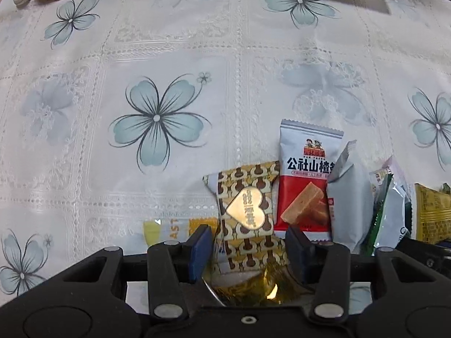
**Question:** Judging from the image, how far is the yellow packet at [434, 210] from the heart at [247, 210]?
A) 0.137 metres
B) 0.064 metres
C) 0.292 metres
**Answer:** A)

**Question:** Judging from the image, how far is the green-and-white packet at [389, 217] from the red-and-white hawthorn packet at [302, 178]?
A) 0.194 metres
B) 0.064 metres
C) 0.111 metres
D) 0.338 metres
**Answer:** B)

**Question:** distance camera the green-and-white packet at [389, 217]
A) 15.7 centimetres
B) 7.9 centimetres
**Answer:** A)

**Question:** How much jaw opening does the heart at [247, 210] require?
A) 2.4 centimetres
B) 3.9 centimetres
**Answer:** A)

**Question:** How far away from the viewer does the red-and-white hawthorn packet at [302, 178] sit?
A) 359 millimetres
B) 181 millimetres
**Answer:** B)

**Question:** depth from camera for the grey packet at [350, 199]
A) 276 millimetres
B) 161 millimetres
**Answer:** B)

